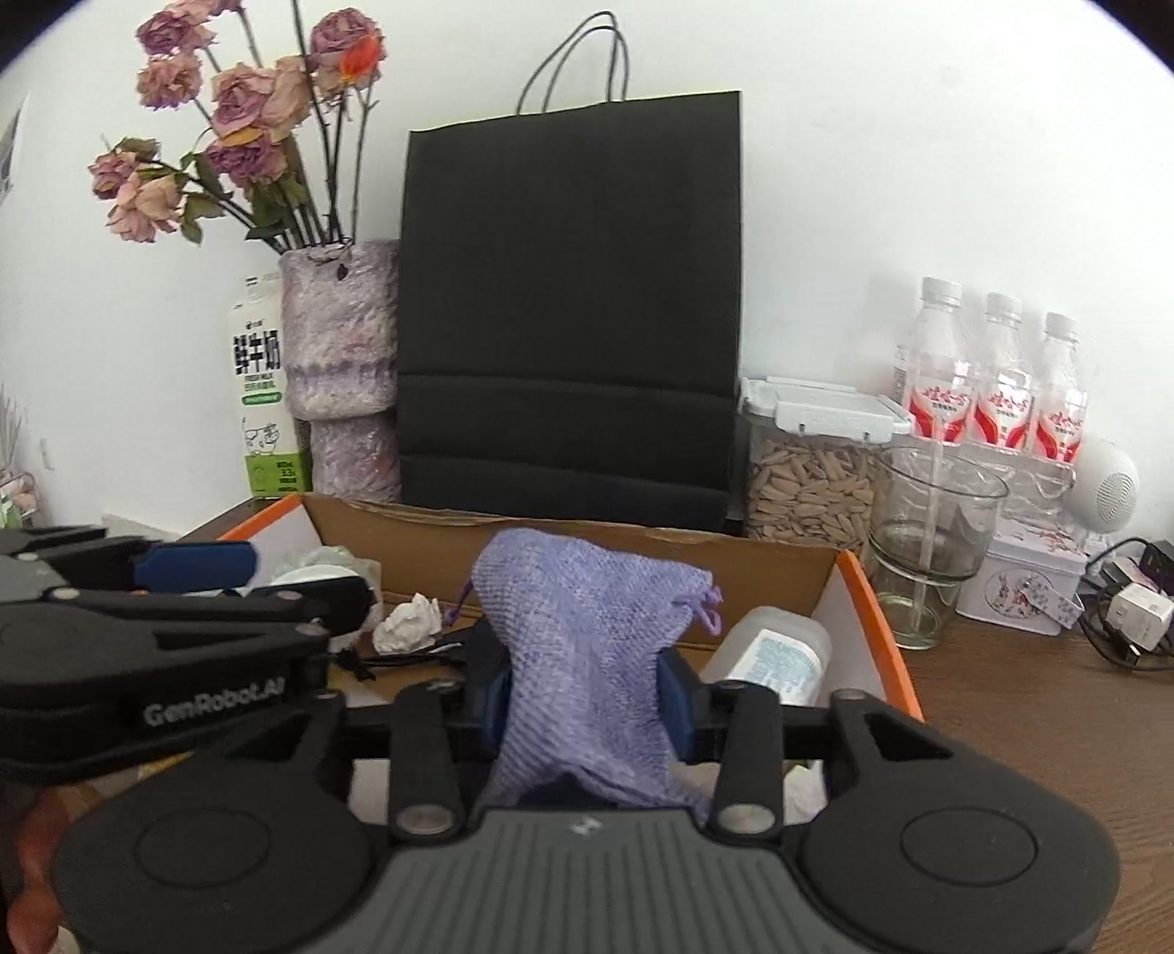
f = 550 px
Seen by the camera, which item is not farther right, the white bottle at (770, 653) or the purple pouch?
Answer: the purple pouch
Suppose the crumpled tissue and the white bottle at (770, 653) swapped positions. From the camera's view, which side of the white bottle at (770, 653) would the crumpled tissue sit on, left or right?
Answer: right
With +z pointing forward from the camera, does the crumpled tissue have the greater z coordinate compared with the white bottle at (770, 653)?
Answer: yes
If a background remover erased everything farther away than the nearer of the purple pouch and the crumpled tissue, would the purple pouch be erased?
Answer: no
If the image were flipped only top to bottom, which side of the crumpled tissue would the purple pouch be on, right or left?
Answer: right
